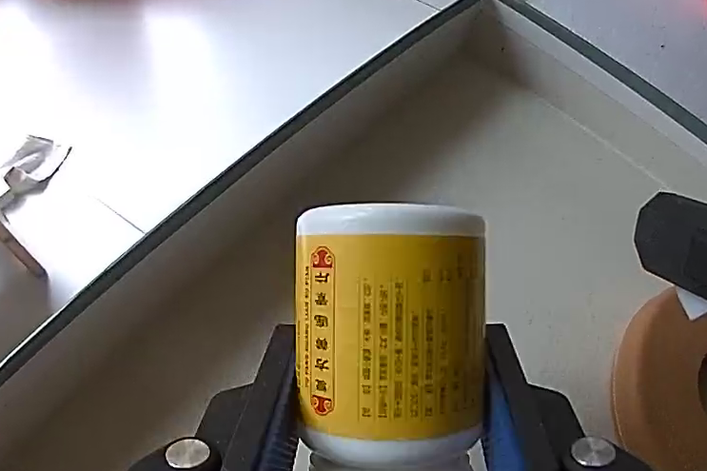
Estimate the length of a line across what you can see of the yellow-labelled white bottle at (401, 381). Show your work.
Physical size ≈ 3.2 cm
Endpoints: (297, 381), (483, 381)
Apparent size = 483 − 297 = 186 px
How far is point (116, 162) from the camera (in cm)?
84.2
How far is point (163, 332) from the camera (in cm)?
15.7
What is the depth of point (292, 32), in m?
1.067
